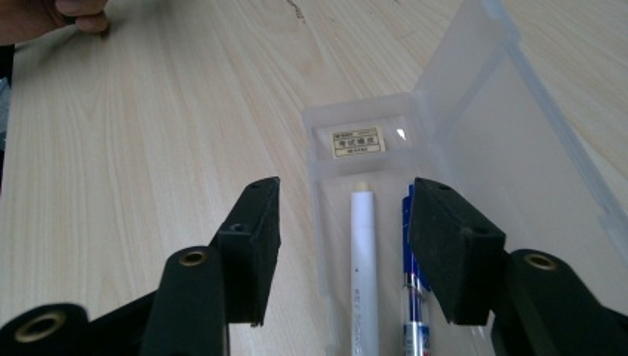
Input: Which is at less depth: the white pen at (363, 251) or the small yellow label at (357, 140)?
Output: The white pen, I think.
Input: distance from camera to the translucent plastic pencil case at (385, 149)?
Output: Looks like 0.210 m.
